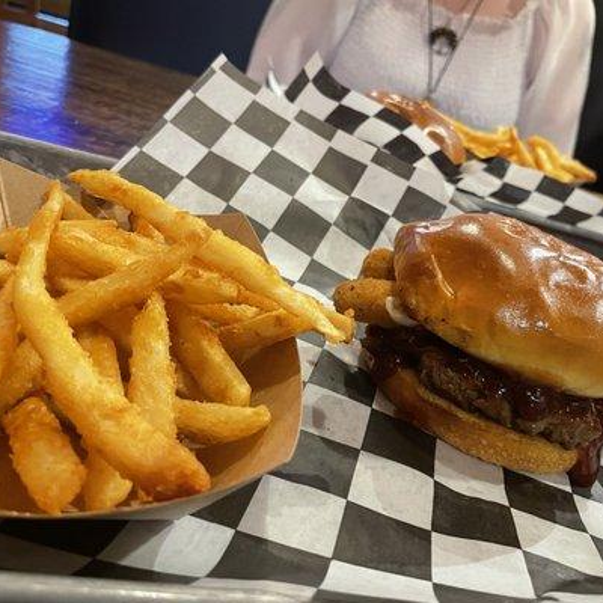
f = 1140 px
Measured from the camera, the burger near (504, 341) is 429 mm away.
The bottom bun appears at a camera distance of 440 mm.
